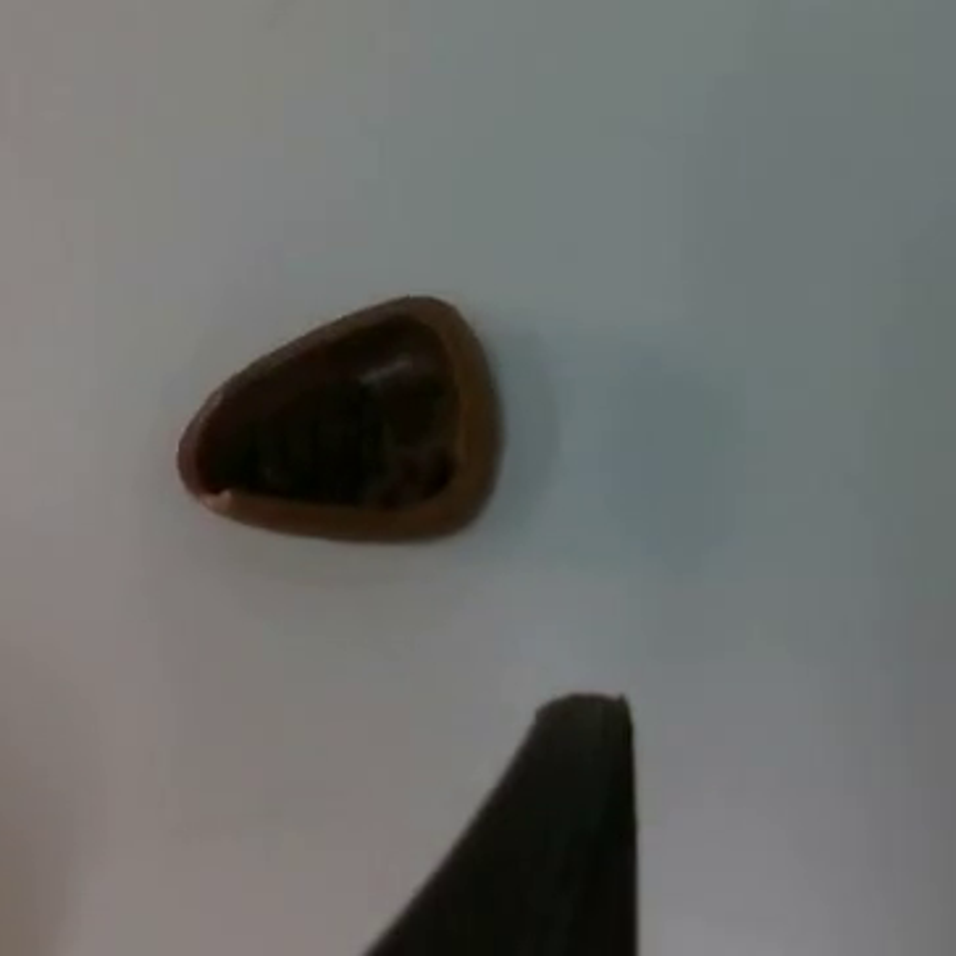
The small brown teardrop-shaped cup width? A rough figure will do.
3in.
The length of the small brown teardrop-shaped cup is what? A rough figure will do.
4in.
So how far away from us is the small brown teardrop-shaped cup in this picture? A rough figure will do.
19in.
